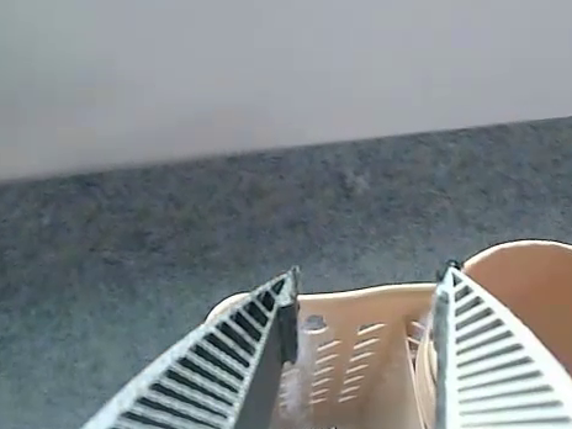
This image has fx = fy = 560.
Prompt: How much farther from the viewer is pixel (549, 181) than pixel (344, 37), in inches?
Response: Approx. 2.4 inches.

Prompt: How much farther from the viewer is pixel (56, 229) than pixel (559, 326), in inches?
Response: Approx. 7.7 inches.

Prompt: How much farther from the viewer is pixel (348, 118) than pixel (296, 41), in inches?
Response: Approx. 2.6 inches.

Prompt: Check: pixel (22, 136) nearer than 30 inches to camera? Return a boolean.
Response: True

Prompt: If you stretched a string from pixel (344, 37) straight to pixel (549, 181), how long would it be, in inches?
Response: Approx. 7.8 inches.

